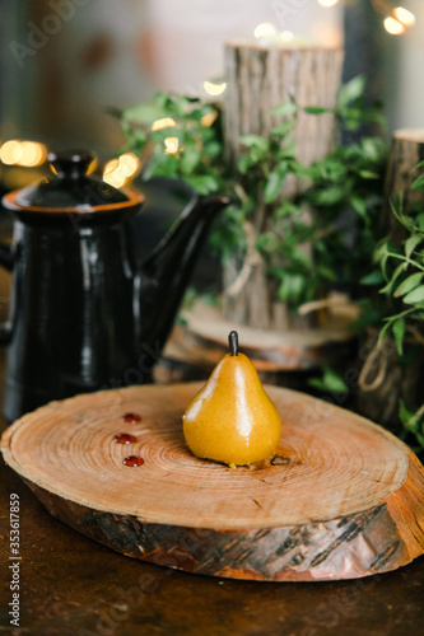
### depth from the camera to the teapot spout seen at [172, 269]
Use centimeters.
89 cm from the camera.

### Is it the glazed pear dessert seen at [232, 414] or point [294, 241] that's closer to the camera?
The glazed pear dessert seen at [232, 414] is the nearer one.

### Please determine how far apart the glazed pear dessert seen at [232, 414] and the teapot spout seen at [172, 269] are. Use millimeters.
My estimate is 181 mm.

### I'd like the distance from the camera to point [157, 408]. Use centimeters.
The camera is 83 cm from point [157, 408].

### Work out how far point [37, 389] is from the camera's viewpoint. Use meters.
Depth: 0.86 m.

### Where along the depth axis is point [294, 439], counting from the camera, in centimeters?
Around 78 cm.

